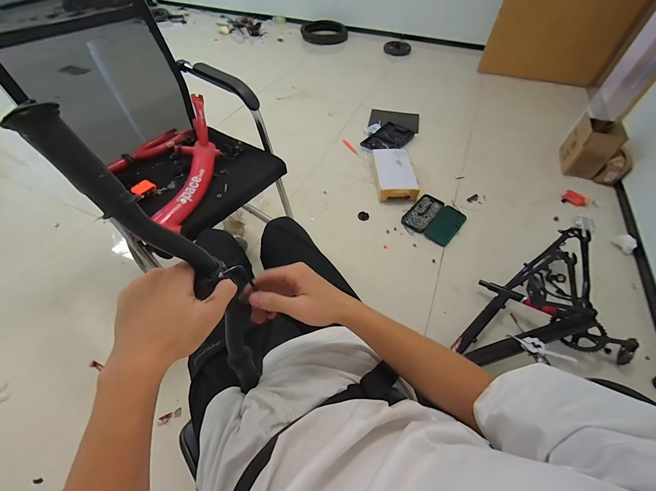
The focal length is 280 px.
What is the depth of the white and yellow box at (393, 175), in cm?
153.7
